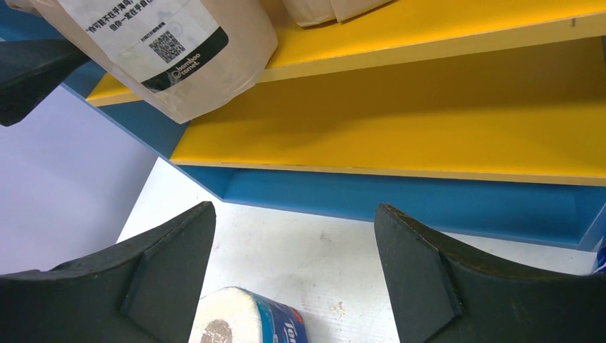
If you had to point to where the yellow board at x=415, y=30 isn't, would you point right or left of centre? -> left
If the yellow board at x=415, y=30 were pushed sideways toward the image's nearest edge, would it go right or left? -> right
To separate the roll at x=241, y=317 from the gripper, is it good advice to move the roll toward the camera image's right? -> no
